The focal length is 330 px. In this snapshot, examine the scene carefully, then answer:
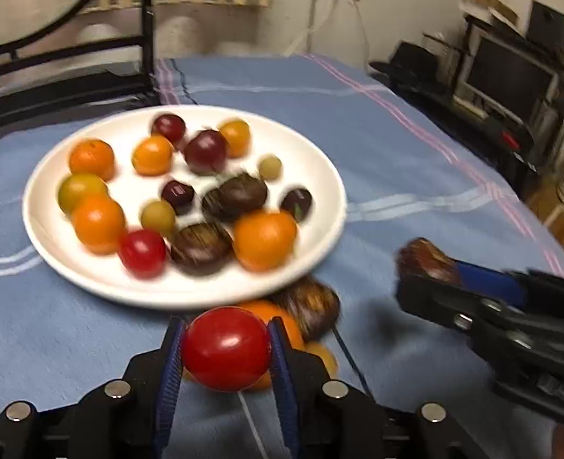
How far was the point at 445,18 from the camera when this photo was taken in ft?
4.081

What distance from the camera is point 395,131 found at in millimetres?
456

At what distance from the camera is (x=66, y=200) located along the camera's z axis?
0.646 feet

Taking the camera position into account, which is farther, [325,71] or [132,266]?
[325,71]

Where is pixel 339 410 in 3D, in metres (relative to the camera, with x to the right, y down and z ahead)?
(0.015, 0.042, 0.069)

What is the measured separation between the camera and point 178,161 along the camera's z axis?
0.979ft

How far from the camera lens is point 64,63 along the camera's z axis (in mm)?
774

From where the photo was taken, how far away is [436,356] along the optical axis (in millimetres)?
200

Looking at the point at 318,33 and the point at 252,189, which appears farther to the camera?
the point at 318,33

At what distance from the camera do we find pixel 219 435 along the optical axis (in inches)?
5.57

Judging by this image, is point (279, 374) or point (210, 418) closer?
point (279, 374)

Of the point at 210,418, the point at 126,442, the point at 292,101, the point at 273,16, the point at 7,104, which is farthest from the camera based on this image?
the point at 273,16

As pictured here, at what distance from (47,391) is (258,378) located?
129 millimetres

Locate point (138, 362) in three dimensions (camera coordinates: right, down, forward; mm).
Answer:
(-40, 39, 83)

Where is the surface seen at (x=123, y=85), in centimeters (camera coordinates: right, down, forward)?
(-19.3, -18.7, 35.4)

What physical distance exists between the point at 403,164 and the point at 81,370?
0.394 meters

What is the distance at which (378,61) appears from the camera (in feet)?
4.185

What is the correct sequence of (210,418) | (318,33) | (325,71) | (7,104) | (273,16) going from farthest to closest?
(318,33)
(273,16)
(325,71)
(7,104)
(210,418)

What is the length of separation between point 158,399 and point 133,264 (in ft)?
0.416

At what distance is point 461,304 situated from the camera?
4.47 inches

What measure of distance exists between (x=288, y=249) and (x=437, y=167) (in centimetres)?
30.1

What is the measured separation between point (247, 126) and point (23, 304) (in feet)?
0.824

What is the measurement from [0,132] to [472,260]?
1.879 feet
